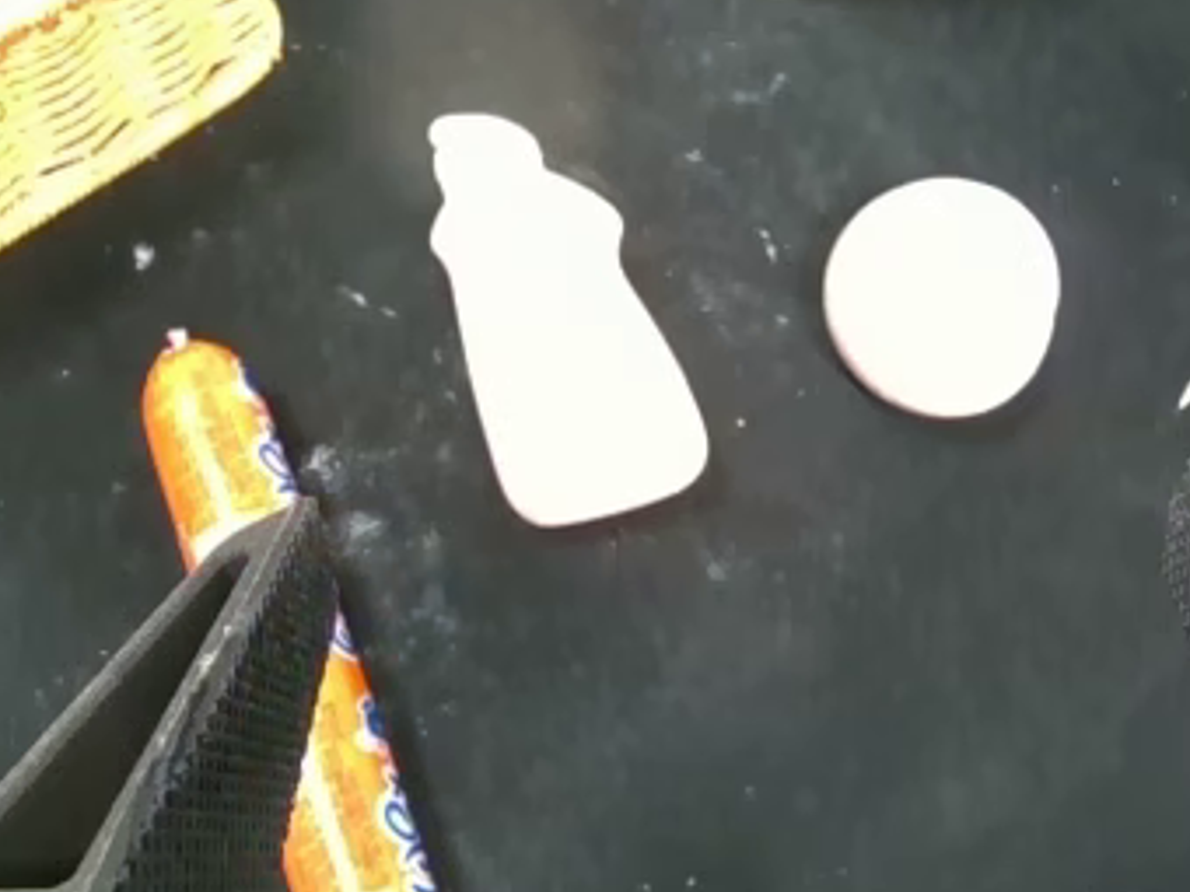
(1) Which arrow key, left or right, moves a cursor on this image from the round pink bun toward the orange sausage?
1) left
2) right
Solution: 1) left
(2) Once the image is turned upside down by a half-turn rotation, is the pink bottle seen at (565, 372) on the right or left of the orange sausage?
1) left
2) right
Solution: 1) left
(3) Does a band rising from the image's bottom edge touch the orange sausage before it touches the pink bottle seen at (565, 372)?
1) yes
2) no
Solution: 1) yes
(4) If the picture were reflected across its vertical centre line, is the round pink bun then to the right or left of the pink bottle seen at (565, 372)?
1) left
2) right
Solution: 1) left
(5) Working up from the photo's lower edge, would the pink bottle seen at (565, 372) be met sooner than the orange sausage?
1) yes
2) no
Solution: 2) no
